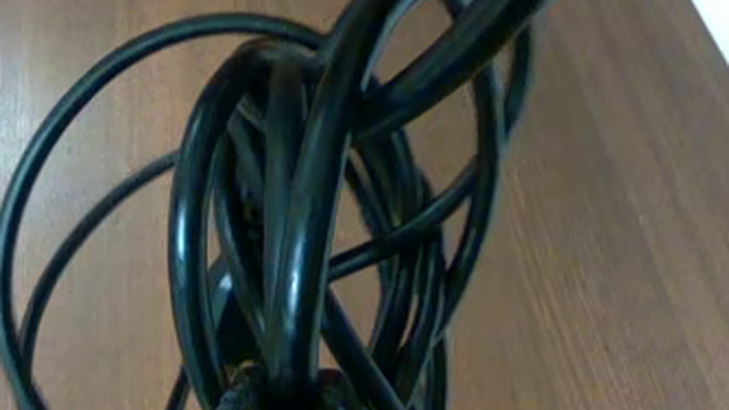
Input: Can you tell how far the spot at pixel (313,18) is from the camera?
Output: 0.588 meters
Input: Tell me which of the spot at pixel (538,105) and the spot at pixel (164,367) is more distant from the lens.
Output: the spot at pixel (538,105)
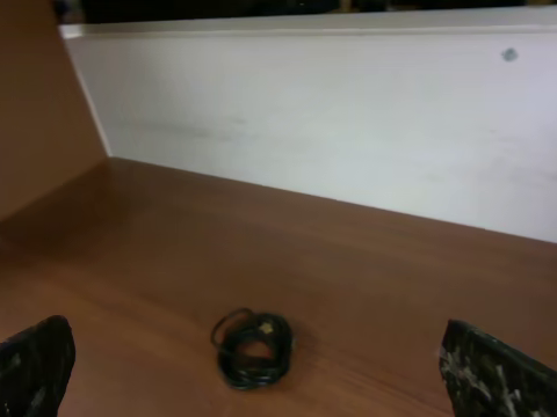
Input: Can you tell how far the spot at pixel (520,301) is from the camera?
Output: 0.617 meters
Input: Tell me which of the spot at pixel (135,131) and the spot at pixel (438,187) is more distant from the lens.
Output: the spot at pixel (135,131)
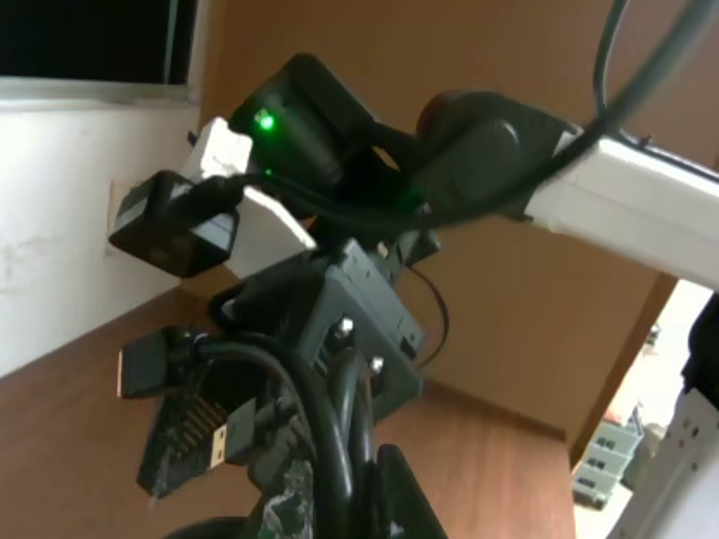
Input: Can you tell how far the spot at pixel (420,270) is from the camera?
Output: 1.009 meters
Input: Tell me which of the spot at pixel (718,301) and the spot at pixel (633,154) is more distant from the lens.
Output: the spot at pixel (718,301)
